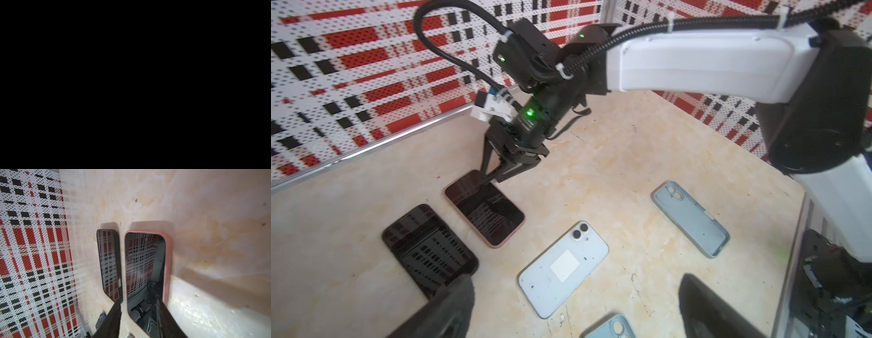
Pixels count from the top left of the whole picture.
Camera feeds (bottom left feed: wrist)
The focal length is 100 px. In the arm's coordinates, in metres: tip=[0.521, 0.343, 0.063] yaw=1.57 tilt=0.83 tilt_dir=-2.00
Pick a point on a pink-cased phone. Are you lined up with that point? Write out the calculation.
Pink-cased phone: at (145, 262)
Going straight down, the gripper lands at: (156, 290)
Error right in the image ≈ -0.019 m
Error up in the image ≈ 0.030 m
Image right, in the arm's axes = (cos(yaw), sin(yaw)) = (cos(1.57), sin(1.57)) = (0.001, 1.000)
Image up, in the arm's axes = (-sin(yaw), cos(yaw)) = (-1.000, 0.001)
Move = error right * image right + error up * image up = -0.019 * (0.001, 1.000) + 0.030 * (-1.000, 0.001) = (-0.030, -0.019) m
Goal = tip + move = (0.521, 0.343) + (-0.030, -0.019) = (0.491, 0.324) m
Length of the move = sqrt((-0.030)^2 + (-0.019)^2) = 0.036 m
Lined up (within 0.02 m)? 0.036 >= 0.02, so no
